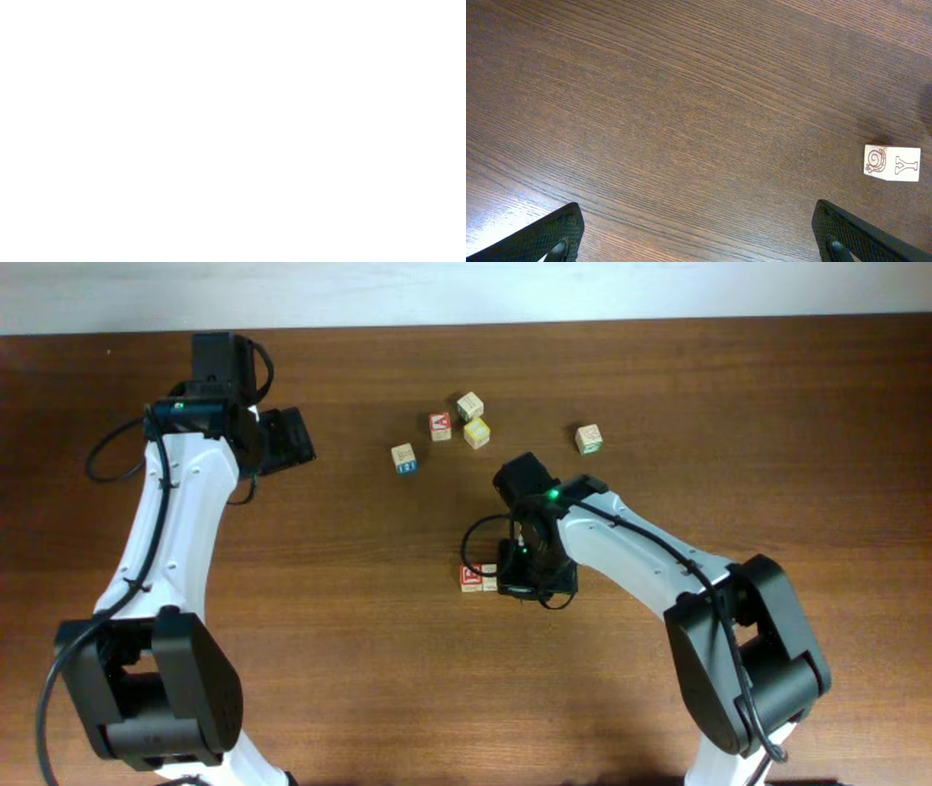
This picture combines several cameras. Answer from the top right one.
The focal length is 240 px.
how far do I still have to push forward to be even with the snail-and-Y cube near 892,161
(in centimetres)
~10.6 centimetres
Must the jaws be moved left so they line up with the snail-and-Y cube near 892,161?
Nope
